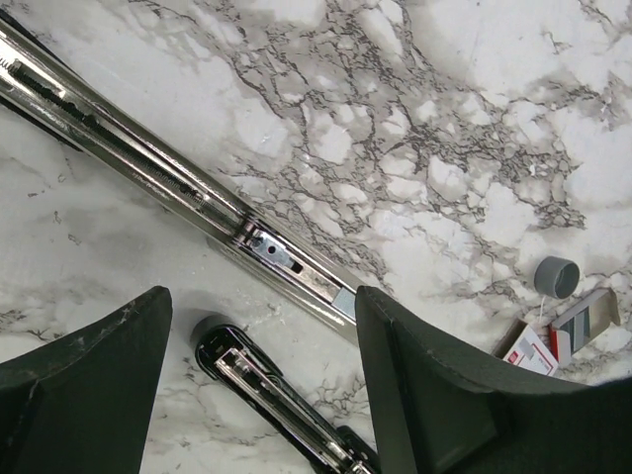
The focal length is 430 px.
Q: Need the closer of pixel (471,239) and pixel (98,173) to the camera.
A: pixel (98,173)
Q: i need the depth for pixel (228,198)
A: 19.9 cm
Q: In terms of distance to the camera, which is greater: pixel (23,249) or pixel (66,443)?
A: pixel (23,249)
